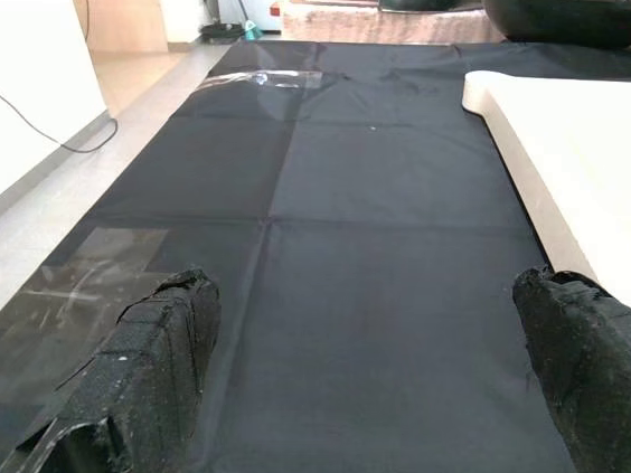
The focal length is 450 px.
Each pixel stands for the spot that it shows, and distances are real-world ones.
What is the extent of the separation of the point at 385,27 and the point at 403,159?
70.0cm

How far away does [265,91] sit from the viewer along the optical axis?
52.0 cm

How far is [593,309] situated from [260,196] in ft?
0.921

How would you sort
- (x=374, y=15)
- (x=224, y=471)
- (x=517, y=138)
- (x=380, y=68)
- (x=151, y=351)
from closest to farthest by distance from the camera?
1. (x=151, y=351)
2. (x=224, y=471)
3. (x=517, y=138)
4. (x=380, y=68)
5. (x=374, y=15)

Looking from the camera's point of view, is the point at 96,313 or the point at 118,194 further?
the point at 118,194

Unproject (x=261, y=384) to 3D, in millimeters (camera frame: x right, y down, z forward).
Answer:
(-25, 68, 210)

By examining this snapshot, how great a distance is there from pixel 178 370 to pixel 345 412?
0.445 ft

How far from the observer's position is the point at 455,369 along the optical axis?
21.7 centimetres

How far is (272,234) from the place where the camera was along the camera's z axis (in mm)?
303

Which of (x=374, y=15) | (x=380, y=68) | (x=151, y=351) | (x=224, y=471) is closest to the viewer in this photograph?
(x=151, y=351)

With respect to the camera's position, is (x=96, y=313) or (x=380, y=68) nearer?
(x=96, y=313)

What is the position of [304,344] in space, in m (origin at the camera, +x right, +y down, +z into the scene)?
(-0.005, 0.054, 0.229)

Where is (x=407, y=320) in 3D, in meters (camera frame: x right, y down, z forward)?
(0.050, 0.045, 0.243)

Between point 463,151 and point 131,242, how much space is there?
11.19 inches

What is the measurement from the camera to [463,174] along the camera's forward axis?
1.220ft

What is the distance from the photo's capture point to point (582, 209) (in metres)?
0.273

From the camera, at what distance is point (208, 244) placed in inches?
11.56

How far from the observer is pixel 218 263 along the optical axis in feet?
0.913

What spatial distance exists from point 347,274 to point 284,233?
57 millimetres

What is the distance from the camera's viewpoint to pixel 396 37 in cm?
98.5

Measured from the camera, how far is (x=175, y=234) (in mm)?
302

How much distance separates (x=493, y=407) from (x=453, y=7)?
0.975 m

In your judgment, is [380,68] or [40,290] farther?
[380,68]
